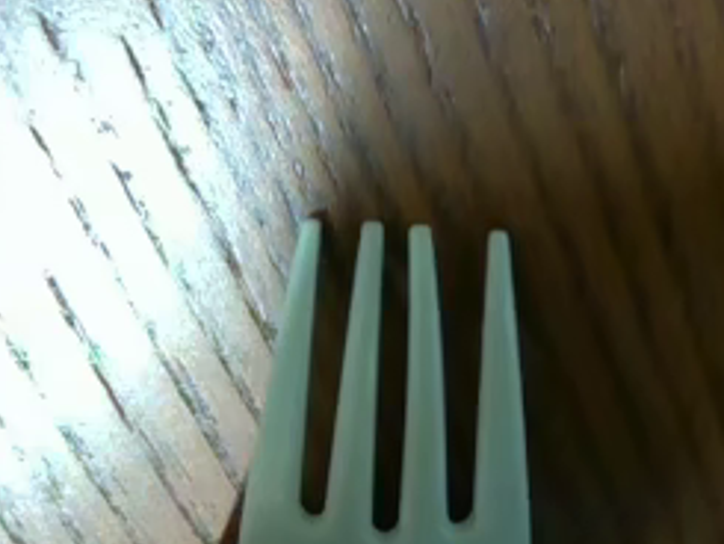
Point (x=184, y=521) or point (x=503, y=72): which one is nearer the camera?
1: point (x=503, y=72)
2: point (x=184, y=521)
1
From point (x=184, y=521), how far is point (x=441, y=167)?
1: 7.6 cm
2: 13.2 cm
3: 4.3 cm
3
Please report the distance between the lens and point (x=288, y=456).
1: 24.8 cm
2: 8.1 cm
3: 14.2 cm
2
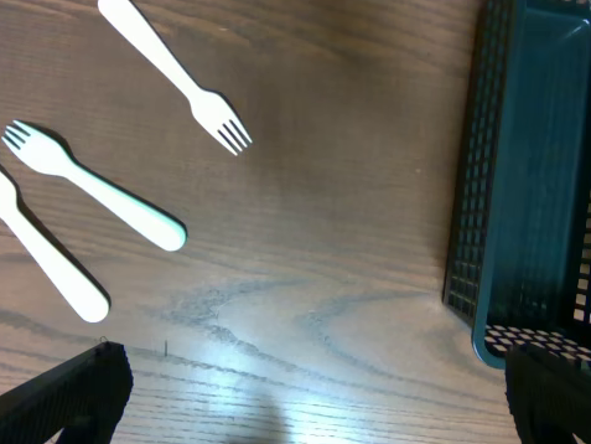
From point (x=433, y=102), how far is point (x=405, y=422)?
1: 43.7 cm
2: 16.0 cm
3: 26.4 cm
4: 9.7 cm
3
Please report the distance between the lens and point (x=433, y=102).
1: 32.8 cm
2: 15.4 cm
1
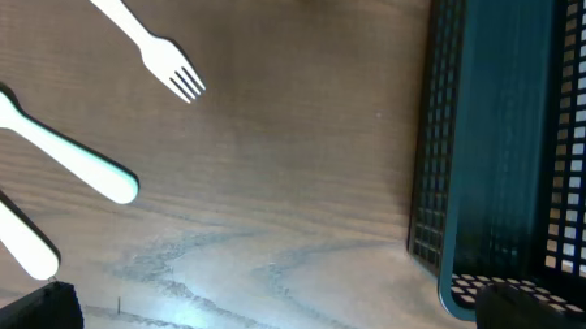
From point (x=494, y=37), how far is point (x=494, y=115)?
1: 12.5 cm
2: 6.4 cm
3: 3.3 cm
2
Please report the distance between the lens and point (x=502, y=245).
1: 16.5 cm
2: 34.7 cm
2
